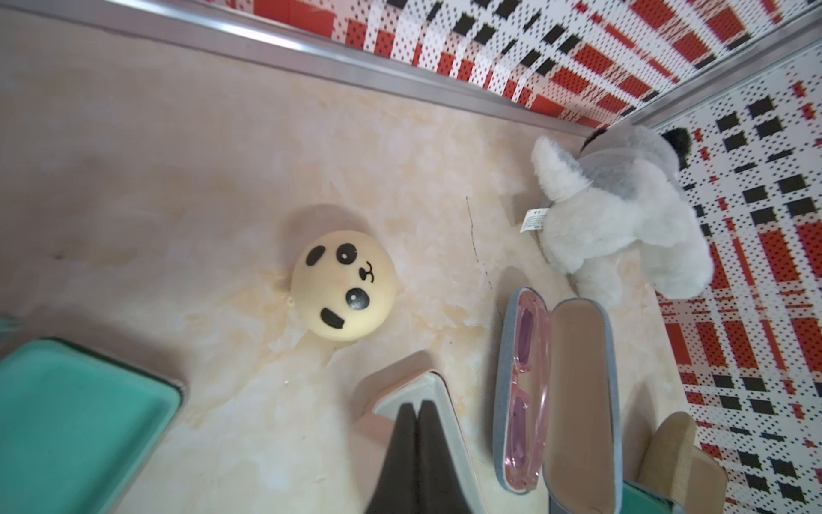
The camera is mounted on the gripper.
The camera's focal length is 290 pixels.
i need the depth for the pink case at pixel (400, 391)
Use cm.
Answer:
21.4 cm.
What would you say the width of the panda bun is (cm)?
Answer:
6.6 cm.
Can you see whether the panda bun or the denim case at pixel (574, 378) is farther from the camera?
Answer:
The denim case.
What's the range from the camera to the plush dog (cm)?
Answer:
25.6 cm.
